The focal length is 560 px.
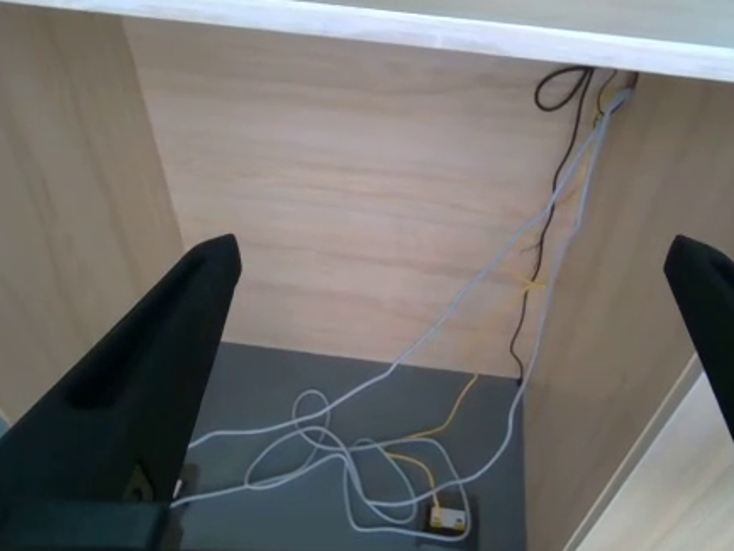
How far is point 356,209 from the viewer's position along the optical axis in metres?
1.047

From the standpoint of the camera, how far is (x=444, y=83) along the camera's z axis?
33.78 inches

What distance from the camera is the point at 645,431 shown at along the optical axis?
58.5 cm

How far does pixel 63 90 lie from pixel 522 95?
2.086ft

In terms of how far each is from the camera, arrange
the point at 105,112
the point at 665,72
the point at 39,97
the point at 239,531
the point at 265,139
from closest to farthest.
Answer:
the point at 665,72, the point at 39,97, the point at 105,112, the point at 265,139, the point at 239,531

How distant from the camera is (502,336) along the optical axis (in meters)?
1.221

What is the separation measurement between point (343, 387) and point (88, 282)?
1.904ft

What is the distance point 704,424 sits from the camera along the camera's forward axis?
1.716 feet

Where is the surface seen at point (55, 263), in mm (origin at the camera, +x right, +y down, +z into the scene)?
(-422, -16, 823)

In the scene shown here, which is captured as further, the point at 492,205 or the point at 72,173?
the point at 492,205

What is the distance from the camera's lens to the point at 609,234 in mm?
782

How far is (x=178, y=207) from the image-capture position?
3.646 ft

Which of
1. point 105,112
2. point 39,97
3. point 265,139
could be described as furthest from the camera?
point 265,139

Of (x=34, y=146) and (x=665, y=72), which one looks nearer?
(x=665, y=72)

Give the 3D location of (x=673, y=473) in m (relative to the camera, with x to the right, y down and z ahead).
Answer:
(0.333, 0.215, 0.592)

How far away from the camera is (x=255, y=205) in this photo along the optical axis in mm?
1082

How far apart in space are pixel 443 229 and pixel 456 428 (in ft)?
1.450

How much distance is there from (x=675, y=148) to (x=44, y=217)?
2.565ft

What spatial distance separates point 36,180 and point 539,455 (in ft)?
2.971

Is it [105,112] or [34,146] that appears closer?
[34,146]

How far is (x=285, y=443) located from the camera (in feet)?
3.956

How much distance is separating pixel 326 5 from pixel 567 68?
614 millimetres

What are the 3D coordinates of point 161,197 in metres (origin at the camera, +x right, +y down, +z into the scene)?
(-0.363, -0.140, 1.063)
